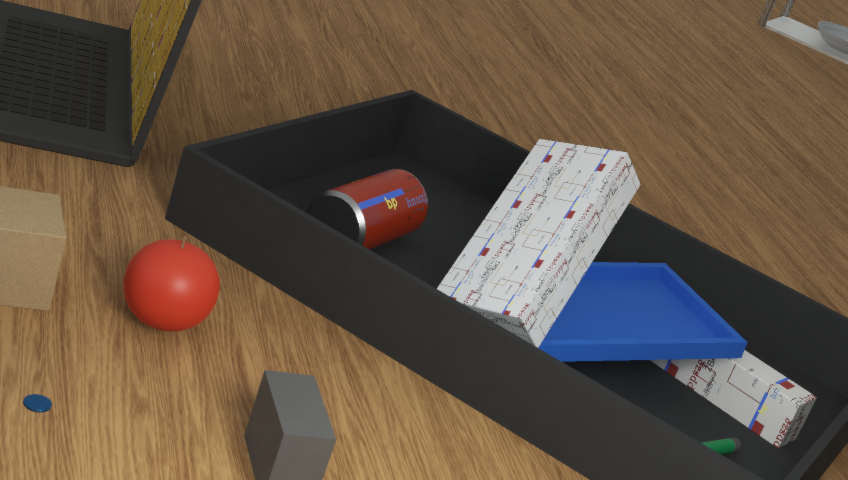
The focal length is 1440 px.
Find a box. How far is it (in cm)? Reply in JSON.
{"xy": [542, 236], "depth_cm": 122.8}
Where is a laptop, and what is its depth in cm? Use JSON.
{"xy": [87, 78], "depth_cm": 152.5}
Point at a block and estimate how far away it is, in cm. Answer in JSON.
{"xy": [289, 429], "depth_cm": 97.5}
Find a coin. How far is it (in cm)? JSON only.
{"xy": [37, 403], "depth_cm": 100.9}
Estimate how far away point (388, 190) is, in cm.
137.1
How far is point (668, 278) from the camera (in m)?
1.397
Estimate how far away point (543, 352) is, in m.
1.156
